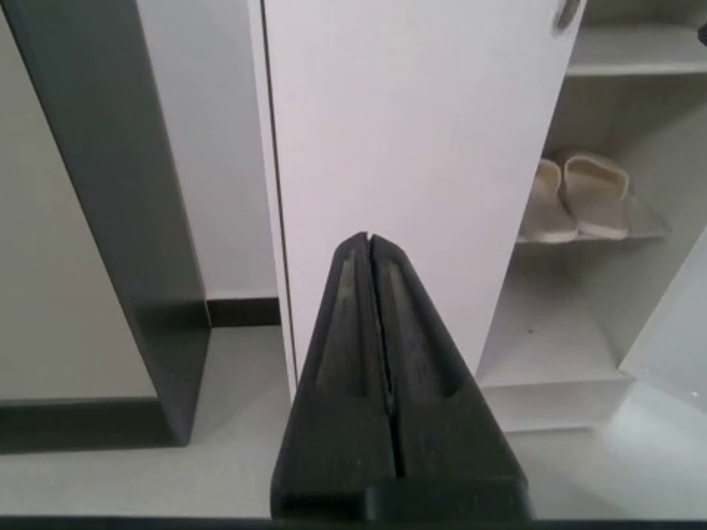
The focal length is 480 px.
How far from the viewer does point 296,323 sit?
1.816ft

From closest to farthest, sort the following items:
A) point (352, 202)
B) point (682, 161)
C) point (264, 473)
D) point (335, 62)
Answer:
point (335, 62) → point (352, 202) → point (682, 161) → point (264, 473)

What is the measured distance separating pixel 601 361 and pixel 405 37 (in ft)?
1.793

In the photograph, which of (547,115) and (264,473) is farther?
(264,473)

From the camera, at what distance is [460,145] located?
42.7 cm

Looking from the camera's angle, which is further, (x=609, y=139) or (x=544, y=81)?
(x=609, y=139)

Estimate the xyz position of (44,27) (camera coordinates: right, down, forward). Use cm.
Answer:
(-24.0, -18.5, 36.6)

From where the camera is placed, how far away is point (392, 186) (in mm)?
449

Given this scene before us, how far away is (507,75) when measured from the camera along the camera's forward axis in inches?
15.43

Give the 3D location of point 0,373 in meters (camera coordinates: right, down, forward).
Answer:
(-0.436, 0.134, 0.575)

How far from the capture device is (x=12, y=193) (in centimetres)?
42.0

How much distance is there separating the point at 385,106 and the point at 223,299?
1.881ft

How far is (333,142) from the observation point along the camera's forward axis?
1.366ft

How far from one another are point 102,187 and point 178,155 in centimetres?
25.3

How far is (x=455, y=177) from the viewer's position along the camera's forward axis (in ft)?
1.467

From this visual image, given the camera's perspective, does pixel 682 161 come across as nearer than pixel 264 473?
Yes

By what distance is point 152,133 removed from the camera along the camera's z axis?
60.2 cm

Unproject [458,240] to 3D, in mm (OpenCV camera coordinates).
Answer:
(103, -24, 494)

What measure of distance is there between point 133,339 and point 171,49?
1.197 ft

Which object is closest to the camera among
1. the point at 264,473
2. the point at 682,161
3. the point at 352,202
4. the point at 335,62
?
the point at 335,62

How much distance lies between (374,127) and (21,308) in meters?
0.424

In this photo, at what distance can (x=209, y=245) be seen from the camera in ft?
2.630

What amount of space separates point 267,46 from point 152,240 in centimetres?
33.0
